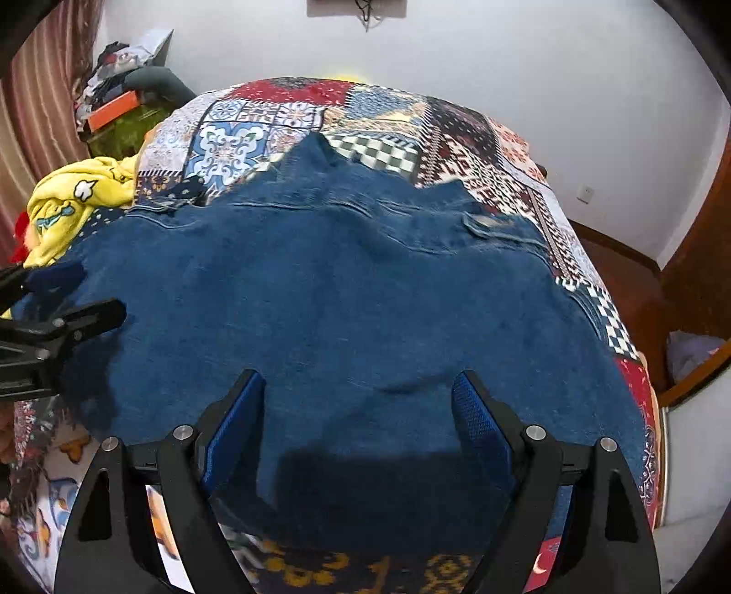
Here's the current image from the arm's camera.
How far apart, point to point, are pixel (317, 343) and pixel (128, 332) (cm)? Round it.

12 cm

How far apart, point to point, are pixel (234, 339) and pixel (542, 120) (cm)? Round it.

139 cm

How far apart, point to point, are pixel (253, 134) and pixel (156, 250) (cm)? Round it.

31 cm

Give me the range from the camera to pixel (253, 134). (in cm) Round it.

38 cm

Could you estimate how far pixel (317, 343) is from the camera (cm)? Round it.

13 cm

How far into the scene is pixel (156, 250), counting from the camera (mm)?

176 mm

